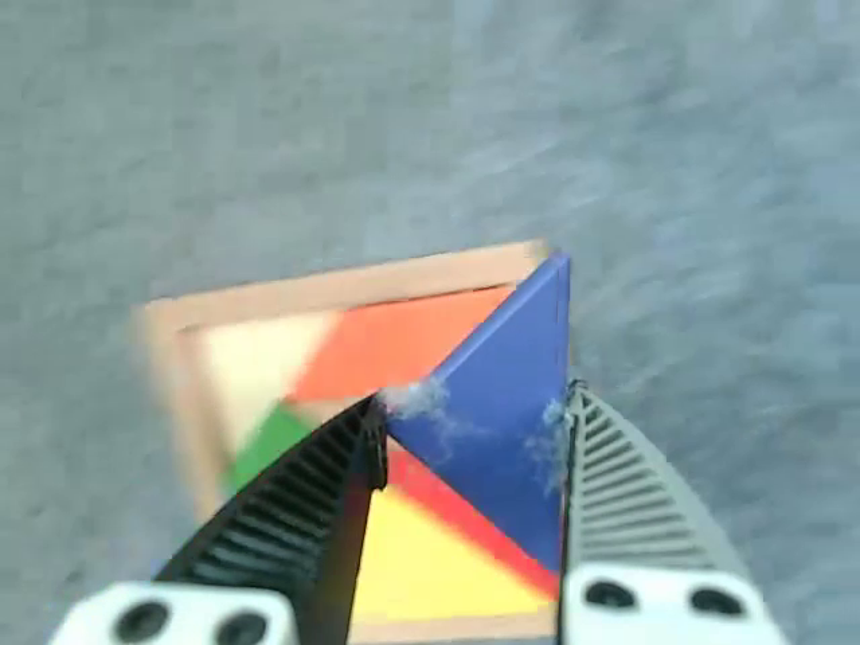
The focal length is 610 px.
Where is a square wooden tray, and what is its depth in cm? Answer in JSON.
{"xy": [335, 286], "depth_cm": 17.3}
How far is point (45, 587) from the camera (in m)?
0.22
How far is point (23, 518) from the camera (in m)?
0.22
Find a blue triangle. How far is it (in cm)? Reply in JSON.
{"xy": [499, 383], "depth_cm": 12.1}
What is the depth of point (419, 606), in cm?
19.2
